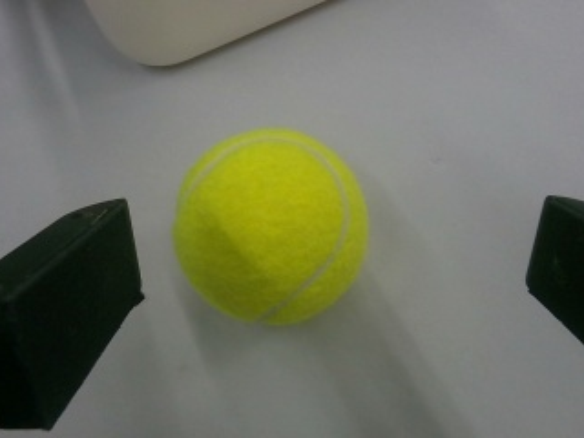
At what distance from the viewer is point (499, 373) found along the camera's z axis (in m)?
0.143

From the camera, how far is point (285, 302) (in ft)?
0.387

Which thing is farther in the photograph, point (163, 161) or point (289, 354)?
point (163, 161)

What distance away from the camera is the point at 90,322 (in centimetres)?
7.5

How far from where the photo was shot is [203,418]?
14.3 cm

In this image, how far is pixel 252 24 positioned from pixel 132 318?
0.173m

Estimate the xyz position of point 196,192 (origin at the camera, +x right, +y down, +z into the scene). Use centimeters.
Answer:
(-2.9, -0.8, 12.0)

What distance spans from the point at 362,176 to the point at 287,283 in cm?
9.3

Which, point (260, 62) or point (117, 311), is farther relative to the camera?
point (260, 62)

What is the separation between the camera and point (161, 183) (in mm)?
196

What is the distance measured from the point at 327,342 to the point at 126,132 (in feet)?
0.496

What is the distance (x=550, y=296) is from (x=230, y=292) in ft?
0.265

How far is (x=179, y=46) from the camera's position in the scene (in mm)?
219

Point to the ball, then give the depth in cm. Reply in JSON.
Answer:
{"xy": [272, 225], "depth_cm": 11.0}

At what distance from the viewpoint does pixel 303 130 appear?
0.676ft

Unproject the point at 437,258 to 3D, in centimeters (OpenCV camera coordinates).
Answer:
(6.2, 1.7, 16.7)

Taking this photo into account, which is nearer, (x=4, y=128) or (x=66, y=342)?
(x=66, y=342)

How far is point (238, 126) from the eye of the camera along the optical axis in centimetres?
21.0
